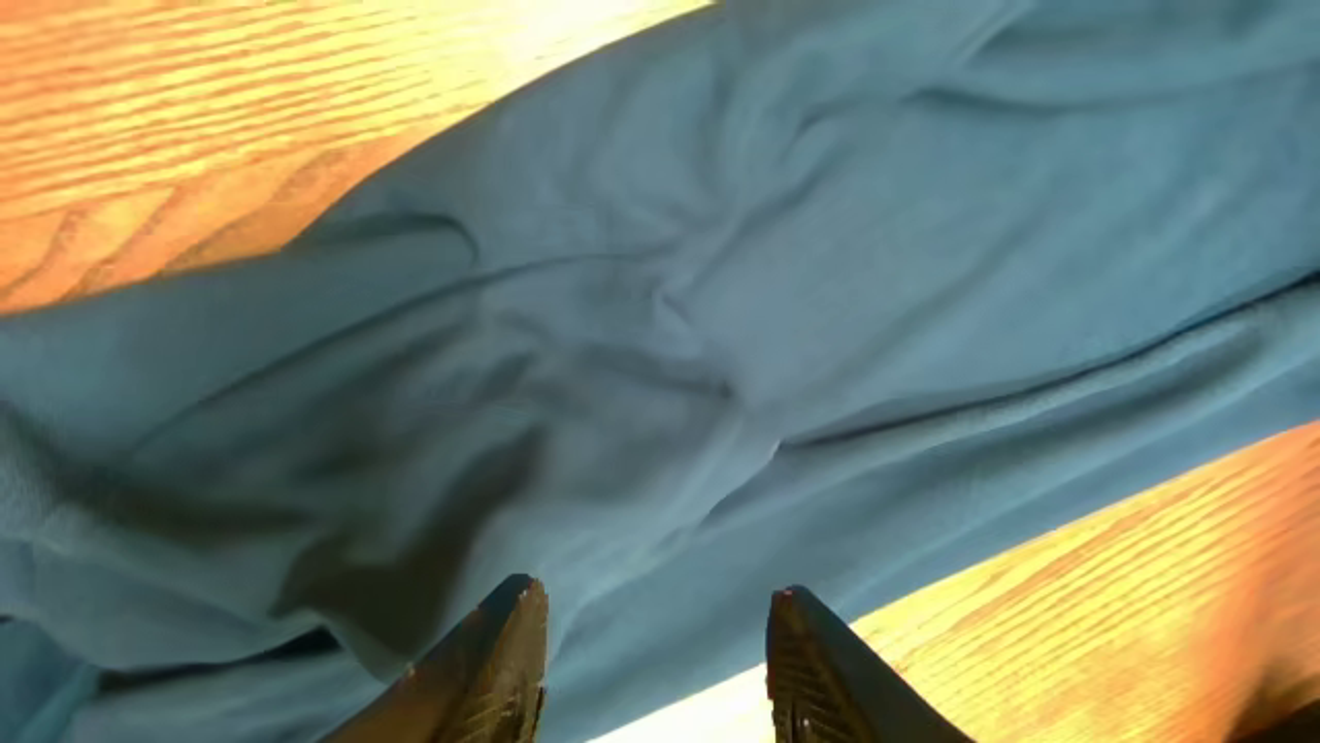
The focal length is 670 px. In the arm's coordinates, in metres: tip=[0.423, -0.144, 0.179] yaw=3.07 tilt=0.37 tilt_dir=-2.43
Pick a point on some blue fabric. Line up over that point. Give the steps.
Blue fabric: at (832, 289)
Where the gripper would land: (540, 370)
Gap right in the image ~ 0.128 m
Gap up in the image ~ 0.030 m
Image right, in the arm's axes = (cos(yaw), sin(yaw)) = (cos(3.07), sin(3.07)) = (-0.997, 0.072)
Image up, in the arm's axes = (-sin(yaw), cos(yaw)) = (-0.072, -0.997)
Move = gap right * image right + gap up * image up = 0.128 * (-0.997, 0.072) + 0.030 * (-0.072, -0.997) = (-0.130, -0.021) m
New position = tip + move = (0.423, -0.144) + (-0.130, -0.021) = (0.293, -0.165) m
Length of the move = sqrt((-0.130)**2 + (-0.021)**2) = 0.132 m
Lined up to begin with (within 0.02 m)? 0.132 >= 0.02, so no
